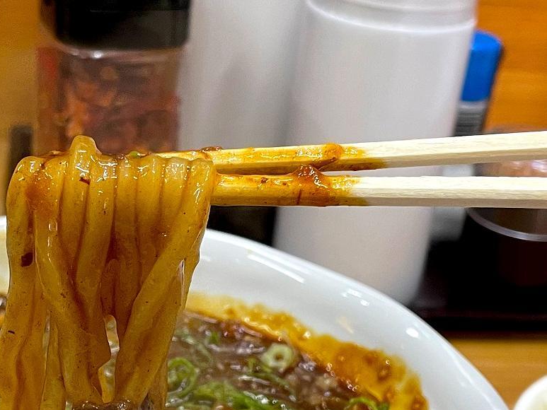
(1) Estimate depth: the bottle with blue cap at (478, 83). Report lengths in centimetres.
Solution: I'd estimate 51.1 cm.
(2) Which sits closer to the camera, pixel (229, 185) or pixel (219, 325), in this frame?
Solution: Closer: pixel (229, 185)
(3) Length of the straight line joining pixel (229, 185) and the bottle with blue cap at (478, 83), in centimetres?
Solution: My estimate is 24.7 cm.
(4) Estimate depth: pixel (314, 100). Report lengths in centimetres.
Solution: Roughly 44.9 cm.
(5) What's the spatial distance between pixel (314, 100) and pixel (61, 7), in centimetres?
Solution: The distance is about 10.5 cm.
